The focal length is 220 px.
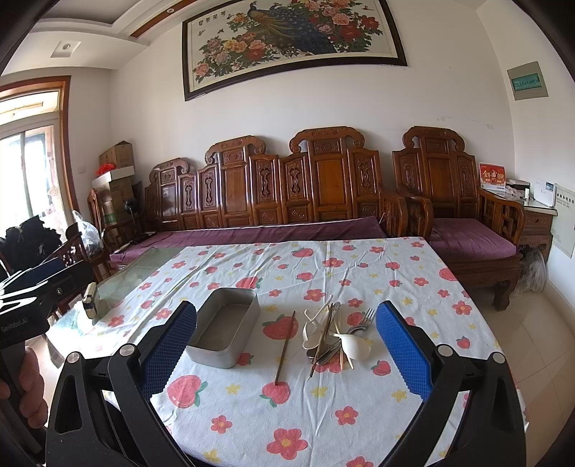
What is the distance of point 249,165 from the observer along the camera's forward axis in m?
1.565

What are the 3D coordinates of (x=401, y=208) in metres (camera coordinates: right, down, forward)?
(0.498, -0.148, 0.854)

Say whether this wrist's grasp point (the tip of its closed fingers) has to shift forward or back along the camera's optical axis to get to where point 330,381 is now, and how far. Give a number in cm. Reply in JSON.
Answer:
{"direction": "forward", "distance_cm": 19.3}

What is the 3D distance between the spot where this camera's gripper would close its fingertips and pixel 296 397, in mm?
279

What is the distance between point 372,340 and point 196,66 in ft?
7.196

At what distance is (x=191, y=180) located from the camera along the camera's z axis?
172.1cm

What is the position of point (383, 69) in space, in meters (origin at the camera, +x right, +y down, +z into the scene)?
(0.703, -1.252, 1.115)

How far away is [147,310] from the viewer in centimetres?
56.0

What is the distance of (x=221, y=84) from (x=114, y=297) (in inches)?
65.76

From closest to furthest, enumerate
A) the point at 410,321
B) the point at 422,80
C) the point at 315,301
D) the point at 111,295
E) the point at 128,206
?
1. the point at 410,321
2. the point at 315,301
3. the point at 111,295
4. the point at 422,80
5. the point at 128,206

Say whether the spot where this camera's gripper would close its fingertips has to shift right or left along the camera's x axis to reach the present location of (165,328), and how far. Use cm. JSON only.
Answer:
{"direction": "left", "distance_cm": 5.5}

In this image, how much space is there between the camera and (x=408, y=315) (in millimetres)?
430

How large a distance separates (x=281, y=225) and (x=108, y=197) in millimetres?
1684

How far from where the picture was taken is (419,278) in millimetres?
549

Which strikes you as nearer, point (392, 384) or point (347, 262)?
point (392, 384)

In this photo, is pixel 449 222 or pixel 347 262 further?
pixel 449 222

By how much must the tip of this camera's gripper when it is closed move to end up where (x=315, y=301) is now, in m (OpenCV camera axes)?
(0.073, 0.112, 0.414)

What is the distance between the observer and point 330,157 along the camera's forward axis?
1418 millimetres

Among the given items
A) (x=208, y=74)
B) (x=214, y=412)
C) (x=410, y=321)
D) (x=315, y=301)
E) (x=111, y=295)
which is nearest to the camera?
(x=214, y=412)

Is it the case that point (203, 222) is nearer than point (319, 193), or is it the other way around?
point (319, 193)

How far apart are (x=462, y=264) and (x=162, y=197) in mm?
2311

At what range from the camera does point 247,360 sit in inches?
15.25

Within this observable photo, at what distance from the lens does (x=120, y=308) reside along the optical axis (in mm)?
574

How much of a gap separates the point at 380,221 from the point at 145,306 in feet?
4.215

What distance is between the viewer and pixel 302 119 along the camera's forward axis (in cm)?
141.1

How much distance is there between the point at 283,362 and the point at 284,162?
138.4 cm

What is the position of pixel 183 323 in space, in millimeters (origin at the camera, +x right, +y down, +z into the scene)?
(-51, 40, 96)
